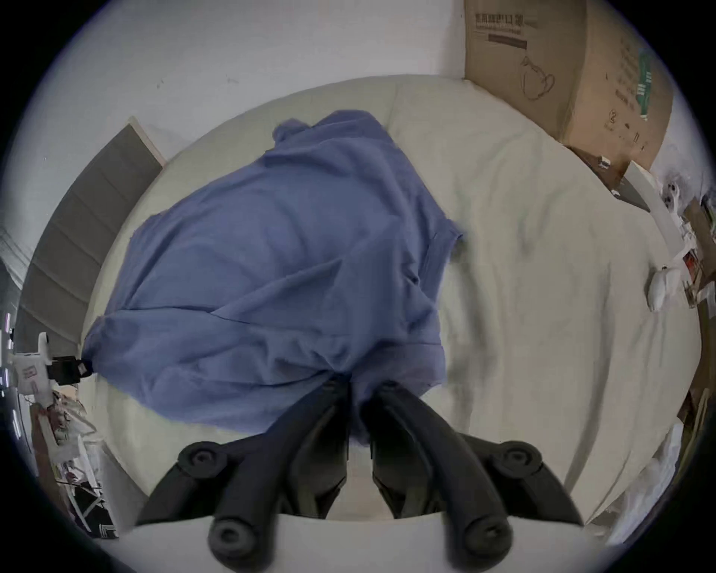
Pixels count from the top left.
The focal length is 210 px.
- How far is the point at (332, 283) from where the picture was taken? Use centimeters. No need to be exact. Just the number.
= 17
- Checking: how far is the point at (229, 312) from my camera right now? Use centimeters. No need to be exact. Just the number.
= 18
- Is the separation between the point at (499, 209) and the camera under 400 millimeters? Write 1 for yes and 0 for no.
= 1
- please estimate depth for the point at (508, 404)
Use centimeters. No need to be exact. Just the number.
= 11
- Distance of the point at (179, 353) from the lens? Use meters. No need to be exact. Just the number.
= 0.17
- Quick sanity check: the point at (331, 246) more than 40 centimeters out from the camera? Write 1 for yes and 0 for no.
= 0
